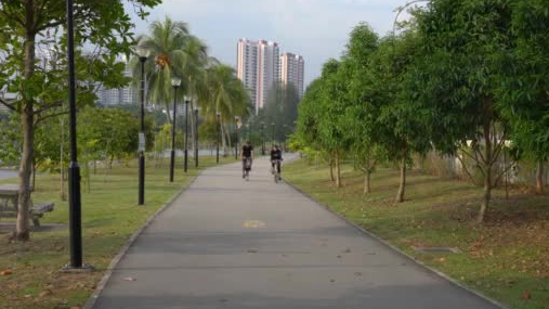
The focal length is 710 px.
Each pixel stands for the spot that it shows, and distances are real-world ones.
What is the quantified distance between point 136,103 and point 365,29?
127 feet

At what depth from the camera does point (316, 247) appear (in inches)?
456

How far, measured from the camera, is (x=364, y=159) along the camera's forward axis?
2362cm

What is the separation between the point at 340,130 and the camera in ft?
72.7

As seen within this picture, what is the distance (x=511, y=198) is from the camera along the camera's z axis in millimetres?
16831

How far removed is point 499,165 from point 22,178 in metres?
13.8

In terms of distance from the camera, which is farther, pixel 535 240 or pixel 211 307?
pixel 535 240

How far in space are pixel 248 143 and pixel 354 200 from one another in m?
11.1

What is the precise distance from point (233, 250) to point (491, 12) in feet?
21.6

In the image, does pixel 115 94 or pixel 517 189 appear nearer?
pixel 517 189

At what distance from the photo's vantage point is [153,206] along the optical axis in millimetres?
18493

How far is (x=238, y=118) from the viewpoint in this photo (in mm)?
78944

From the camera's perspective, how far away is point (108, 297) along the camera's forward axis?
25.0ft

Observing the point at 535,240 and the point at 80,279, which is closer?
the point at 80,279

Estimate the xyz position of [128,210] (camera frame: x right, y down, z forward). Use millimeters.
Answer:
(-3589, 1382, 17322)

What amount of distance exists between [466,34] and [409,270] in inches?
220

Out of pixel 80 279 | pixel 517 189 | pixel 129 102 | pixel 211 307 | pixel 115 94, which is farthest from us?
pixel 129 102

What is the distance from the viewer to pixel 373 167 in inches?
932

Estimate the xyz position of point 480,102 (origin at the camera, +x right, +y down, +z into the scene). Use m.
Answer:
(3.89, -0.98, 13.33)

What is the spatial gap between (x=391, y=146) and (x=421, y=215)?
401cm

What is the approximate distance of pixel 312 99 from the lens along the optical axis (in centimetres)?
3153

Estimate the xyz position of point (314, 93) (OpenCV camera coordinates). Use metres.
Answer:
(1.78, -2.69, 31.28)

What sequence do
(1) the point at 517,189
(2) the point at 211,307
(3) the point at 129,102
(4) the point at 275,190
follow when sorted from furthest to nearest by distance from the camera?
1. (3) the point at 129,102
2. (4) the point at 275,190
3. (1) the point at 517,189
4. (2) the point at 211,307
